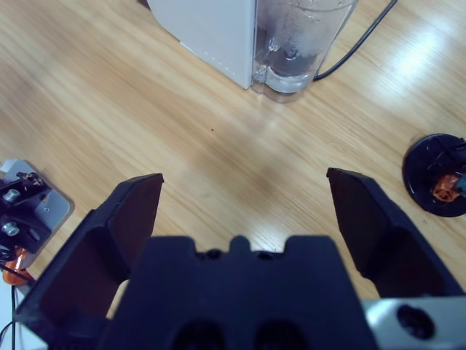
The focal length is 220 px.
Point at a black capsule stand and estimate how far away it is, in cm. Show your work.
Pixel: (437, 175)
Endpoints: (434, 134), (434, 214)
Apparent size = 214 - 134 = 80 px
Real size: about 10.5 cm
Distance = focal length * real size / apparent size = 220 * 10.5 / 80 = 28.9 cm
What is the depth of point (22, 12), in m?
0.333
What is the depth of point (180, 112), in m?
0.304
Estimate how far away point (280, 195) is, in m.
0.287
